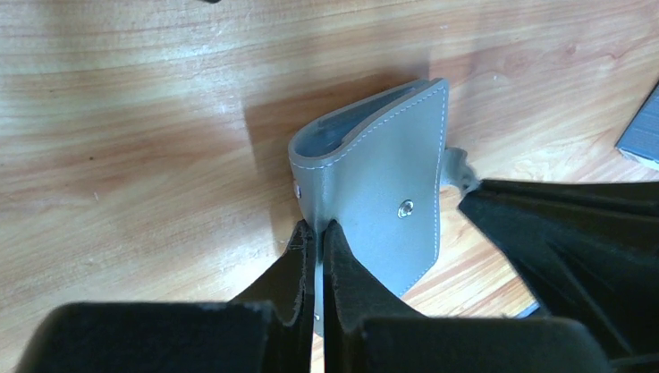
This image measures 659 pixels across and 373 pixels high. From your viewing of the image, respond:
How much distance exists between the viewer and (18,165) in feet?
0.32

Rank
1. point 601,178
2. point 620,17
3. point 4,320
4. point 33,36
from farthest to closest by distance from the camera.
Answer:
point 601,178
point 620,17
point 4,320
point 33,36

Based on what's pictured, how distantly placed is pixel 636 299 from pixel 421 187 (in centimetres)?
8.3

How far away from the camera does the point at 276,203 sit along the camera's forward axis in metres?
0.15

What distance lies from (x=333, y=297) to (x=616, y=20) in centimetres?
25.4

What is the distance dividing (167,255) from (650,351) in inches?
6.51

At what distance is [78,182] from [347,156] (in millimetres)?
80

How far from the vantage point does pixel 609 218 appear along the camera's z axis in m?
0.13

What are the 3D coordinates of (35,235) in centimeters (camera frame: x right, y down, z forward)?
(-8.4, 1.4, 10.8)

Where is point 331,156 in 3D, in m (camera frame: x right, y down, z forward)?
(0.001, -0.009, 0.122)

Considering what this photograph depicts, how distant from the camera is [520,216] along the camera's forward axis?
0.15 metres

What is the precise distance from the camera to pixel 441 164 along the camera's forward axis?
0.556 ft

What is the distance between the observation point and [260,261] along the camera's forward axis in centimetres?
16.0

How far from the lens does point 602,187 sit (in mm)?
143

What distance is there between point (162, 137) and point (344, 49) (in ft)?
0.22

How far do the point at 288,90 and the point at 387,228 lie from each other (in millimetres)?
70

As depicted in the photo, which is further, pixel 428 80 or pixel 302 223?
pixel 428 80

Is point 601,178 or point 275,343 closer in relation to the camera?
point 275,343

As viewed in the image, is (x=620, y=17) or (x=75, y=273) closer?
(x=75, y=273)

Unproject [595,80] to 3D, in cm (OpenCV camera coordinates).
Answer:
(17.1, -6.8, 24.8)

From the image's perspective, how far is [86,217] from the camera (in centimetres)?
11.3

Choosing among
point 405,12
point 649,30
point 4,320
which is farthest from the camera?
point 649,30

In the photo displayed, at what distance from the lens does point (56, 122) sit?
0.10 metres
